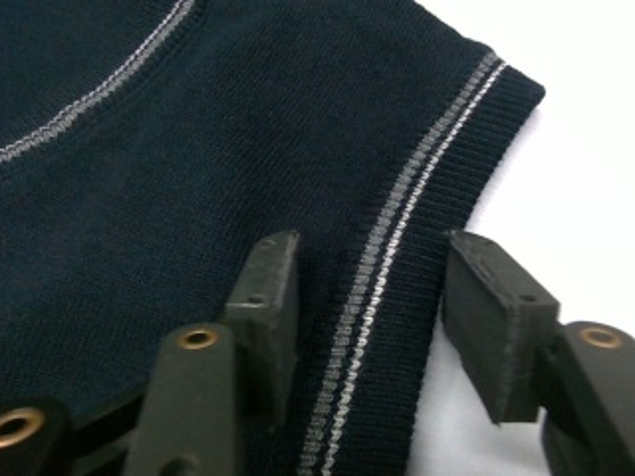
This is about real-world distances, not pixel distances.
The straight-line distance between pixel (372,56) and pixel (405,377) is 4.1 inches.
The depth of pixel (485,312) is 3.0 inches.
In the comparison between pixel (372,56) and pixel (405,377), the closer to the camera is pixel (405,377).
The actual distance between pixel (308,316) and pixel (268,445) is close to 1.0 inches.
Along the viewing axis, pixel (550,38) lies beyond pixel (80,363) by 2.2 inches.
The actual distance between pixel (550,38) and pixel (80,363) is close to 6.8 inches.
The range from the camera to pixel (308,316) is 3.7 inches.
